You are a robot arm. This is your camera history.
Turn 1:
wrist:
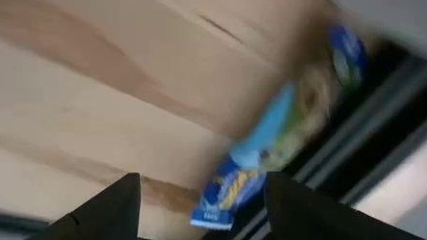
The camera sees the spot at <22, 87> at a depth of 12.9 cm.
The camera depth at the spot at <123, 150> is 16.7 cm.
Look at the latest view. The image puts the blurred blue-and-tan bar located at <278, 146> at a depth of 19.3 cm.
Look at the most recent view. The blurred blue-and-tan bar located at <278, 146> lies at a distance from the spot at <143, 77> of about 9.3 cm.
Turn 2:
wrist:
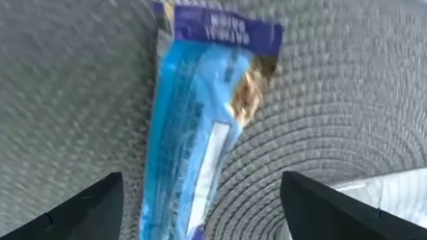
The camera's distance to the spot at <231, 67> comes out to 10.7 cm.
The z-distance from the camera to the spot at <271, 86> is 12.6 cm.
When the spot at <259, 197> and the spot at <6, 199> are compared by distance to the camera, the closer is the spot at <6, 199>.
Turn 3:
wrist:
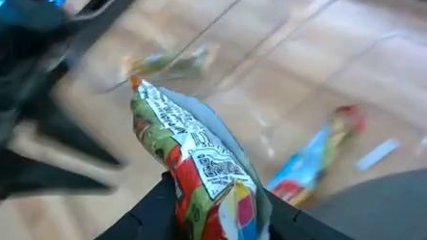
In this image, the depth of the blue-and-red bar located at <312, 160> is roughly 27.7 cm.
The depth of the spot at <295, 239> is 6.3 cm.
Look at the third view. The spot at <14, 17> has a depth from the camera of 18.4 cm.
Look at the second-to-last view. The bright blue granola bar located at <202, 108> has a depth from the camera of 10.8 cm.
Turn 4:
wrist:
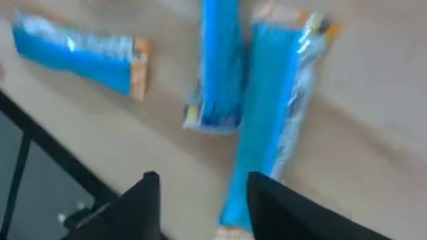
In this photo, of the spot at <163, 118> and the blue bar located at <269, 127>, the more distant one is the spot at <163, 118>.
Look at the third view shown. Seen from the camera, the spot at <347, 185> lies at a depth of 28.3 cm.
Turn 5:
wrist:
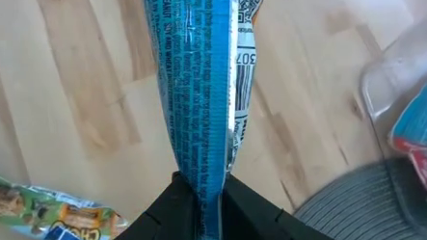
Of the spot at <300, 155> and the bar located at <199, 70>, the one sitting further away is the spot at <300, 155>.
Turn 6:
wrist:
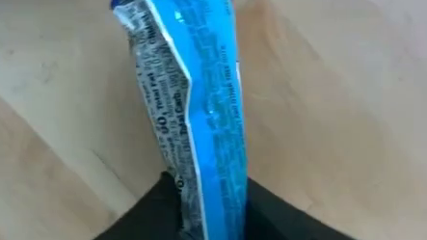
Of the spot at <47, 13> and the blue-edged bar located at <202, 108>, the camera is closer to the blue-edged bar located at <202, 108>.
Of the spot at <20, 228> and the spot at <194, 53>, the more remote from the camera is the spot at <20, 228>.
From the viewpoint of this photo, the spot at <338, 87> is 10.6 cm away.
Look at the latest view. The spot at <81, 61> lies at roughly 10.5 cm from the camera.
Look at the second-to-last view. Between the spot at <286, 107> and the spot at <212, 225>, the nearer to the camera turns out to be the spot at <212, 225>.
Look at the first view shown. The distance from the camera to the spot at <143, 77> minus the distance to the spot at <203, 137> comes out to -3.4 cm.
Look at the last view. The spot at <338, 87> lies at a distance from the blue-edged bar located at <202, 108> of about 5.4 cm.
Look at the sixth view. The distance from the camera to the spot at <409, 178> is 11.0 cm.
